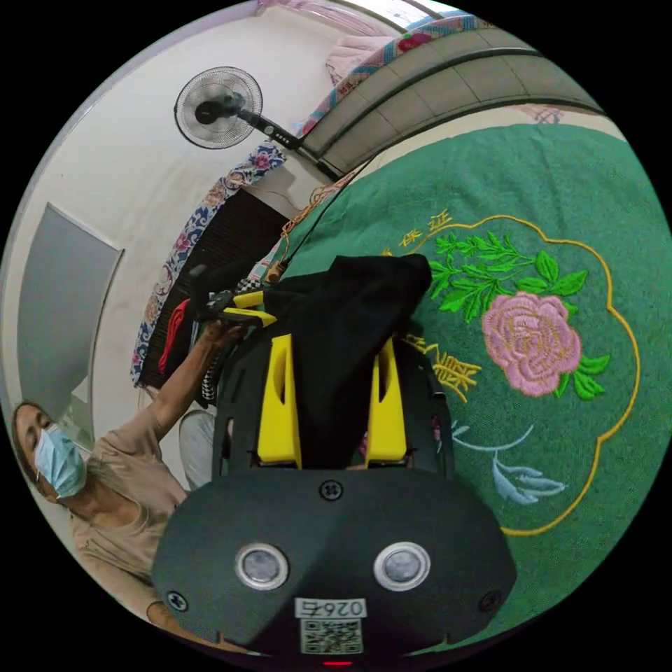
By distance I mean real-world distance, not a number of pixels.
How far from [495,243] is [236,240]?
1.331m

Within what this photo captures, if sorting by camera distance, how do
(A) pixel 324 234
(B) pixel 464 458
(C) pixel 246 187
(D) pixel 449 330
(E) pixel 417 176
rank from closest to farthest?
(B) pixel 464 458 → (D) pixel 449 330 → (E) pixel 417 176 → (A) pixel 324 234 → (C) pixel 246 187

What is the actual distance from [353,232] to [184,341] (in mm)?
678

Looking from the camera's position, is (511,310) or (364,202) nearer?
(511,310)

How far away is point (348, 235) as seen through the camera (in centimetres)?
37.9

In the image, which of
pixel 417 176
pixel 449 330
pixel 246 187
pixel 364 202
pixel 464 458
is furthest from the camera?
pixel 246 187

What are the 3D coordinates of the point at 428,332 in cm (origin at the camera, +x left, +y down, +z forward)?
(-7.9, -0.7, 15.7)

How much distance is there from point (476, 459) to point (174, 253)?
4.852 ft

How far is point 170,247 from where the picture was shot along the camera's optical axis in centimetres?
92.9

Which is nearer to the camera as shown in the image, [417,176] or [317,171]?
[417,176]

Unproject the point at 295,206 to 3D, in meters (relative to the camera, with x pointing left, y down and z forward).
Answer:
(0.296, -0.973, 1.227)

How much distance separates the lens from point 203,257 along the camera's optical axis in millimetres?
993

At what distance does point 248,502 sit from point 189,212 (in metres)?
1.585

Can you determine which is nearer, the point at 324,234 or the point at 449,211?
the point at 449,211

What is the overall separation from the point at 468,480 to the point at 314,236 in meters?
0.634

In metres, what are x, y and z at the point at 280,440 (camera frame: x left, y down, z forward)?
(0.020, 0.036, 0.063)

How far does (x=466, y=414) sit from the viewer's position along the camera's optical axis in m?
0.111

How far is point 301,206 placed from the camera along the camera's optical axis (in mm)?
1254

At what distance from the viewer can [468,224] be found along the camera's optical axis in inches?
6.16

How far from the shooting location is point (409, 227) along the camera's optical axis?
22.9cm

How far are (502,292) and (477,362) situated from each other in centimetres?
6.0

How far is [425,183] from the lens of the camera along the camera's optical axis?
22.6cm

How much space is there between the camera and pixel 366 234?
32.0 cm
